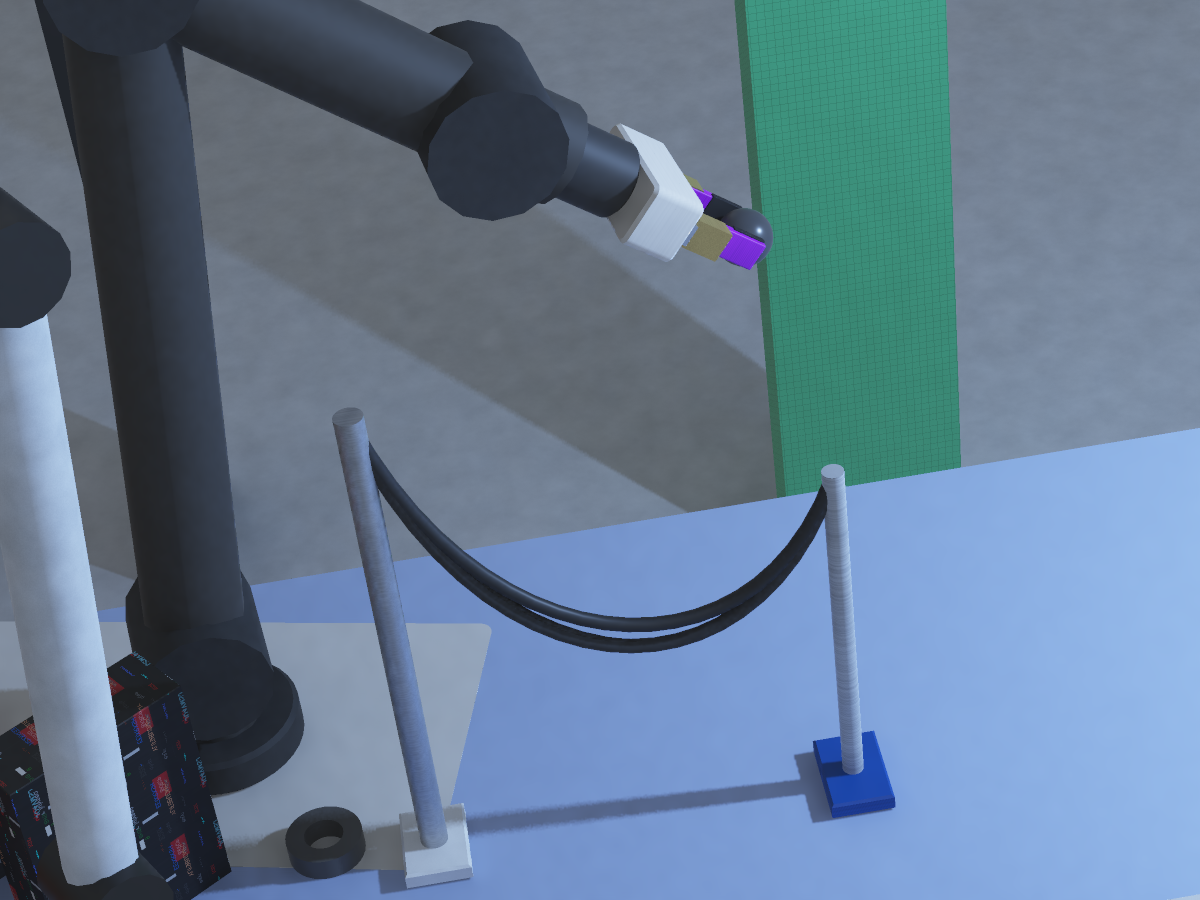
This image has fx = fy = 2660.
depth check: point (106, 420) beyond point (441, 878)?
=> yes
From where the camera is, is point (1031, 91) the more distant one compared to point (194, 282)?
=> yes
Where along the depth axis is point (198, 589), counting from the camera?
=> approx. 7 ft
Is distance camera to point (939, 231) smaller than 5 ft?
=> no
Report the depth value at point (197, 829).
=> approx. 7 ft
